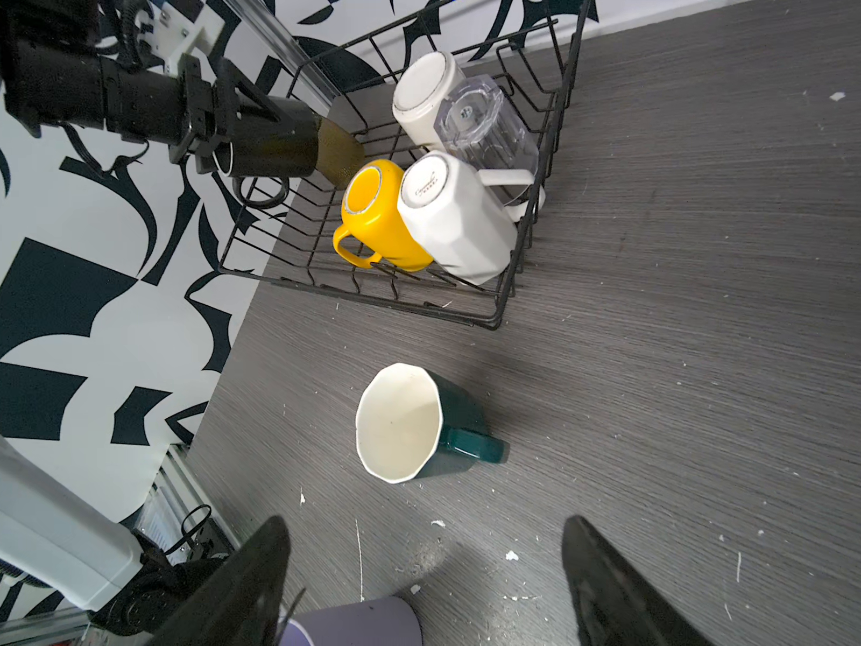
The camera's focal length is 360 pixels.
> fingers to the green mug at (404, 413) how far
Approximately 238 millimetres.
> fingers to the yellow mug at (372, 220) how far
Approximately 292 millimetres.
> fingers to the white mug at (458, 223) how far
Approximately 231 millimetres.
> fingers to the handle at (469, 442) how far
Approximately 163 millimetres.
